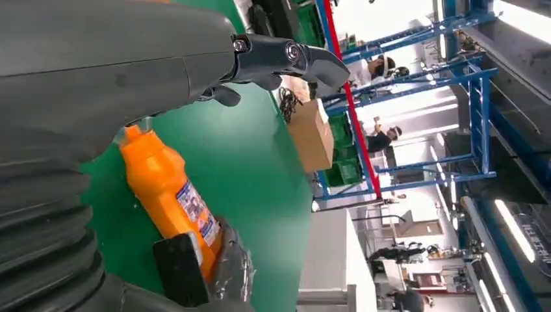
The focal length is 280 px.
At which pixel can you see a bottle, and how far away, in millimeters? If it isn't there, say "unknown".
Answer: (166,192), 344 millimetres
